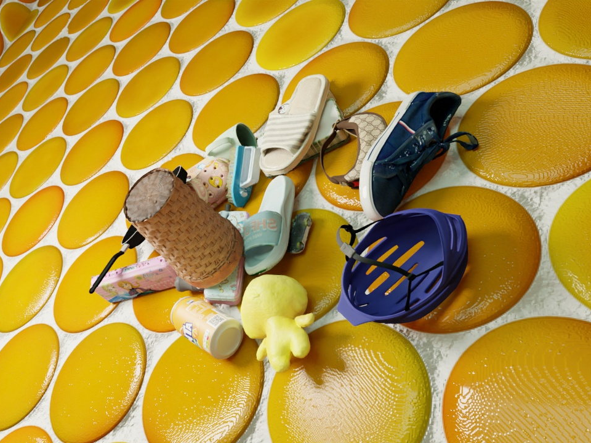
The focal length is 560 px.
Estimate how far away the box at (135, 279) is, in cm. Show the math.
Edges: (94, 292), (173, 269)
Real size across the view ≈ 18.5 cm
Size in pixels = √((173 − 94)² + (292 − 269)²) = 82 px
Distance = focal length × real size ÷ size in pixels = 560 × 18.5 ÷ 82 = 126.3 cm
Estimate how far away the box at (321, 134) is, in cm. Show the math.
Edges: (287, 101), (311, 159)
Real size across the view ≈ 13.8 cm
Size in pixels = √((311 − 287)² + (159 − 101)²) = 63 px
Distance = focal length × real size ÷ size in pixels = 560 × 13.8 ÷ 63 = 122.7 cm
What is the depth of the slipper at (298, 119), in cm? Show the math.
Edges: (311, 75), (274, 176)
Real size across the view ≈ 23.4 cm
Size in pixels = √((311 − 274)² + (176 − 75)²) = 108 px
Distance = focal length × real size ÷ size in pixels = 560 × 23.4 ÷ 108 = 121.3 cm
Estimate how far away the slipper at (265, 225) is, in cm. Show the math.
Edges: (272, 178), (260, 274)
Real size across the view ≈ 19.3 cm
Size in pixels = √((272 − 260)² + (274 − 178)²) = 97 px
Distance = focal length × real size ÷ size in pixels = 560 × 19.3 ÷ 97 = 111.4 cm
